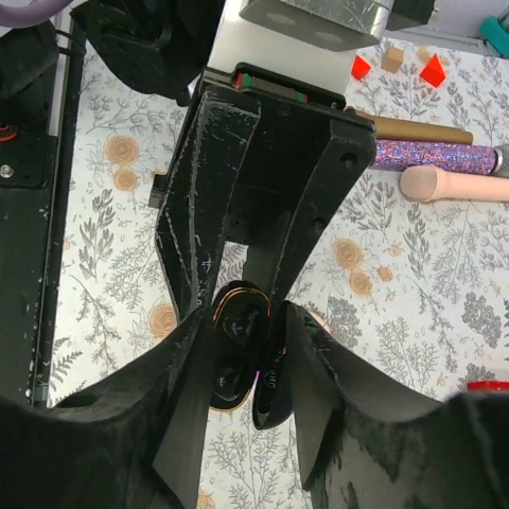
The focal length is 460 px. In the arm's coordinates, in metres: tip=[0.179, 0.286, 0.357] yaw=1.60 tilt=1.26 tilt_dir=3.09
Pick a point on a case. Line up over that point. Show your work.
Case: pixel (239, 319)
Where the gripper would land: (231, 335)
Error right in the image ≈ 0.002 m
Error up in the image ≈ 0.006 m
Image right, in the arm's axes = (cos(yaw), sin(yaw)) = (cos(1.60), sin(1.60)) = (-0.029, 1.000)
Image up, in the arm's axes = (-sin(yaw), cos(yaw)) = (-1.000, -0.029)
Move = error right × image right + error up × image up = 0.002 × (-0.029, 1.000) + 0.006 × (-1.000, -0.029) = (-0.006, 0.002) m
New position = tip + move = (0.179, 0.286) + (-0.006, 0.002) = (0.173, 0.288) m
Distance to move = √((-0.006)² + 0.002²) = 0.006 m
Lined up to begin with (within 0.02 m)? 0.006 < 0.02, so yes
